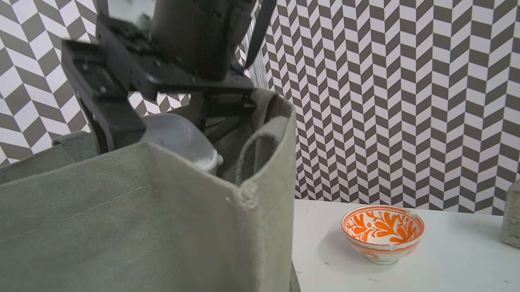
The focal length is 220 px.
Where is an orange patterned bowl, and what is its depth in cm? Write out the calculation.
Position in the image: (384, 231)
Edge pixels: (370, 205), (401, 257)
Span in pixels = sqrt((401 - 370)**2 + (257 - 205)**2) = 61 px
Physical span ~ 10.3 cm
Distance = focal length * physical span / span in pixels = 220 * 10.3 / 61 = 37.1 cm
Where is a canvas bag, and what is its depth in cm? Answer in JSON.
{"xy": [91, 258], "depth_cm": 12.5}
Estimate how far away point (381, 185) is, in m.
0.558
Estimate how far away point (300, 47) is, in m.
0.564
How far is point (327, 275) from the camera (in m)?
0.348
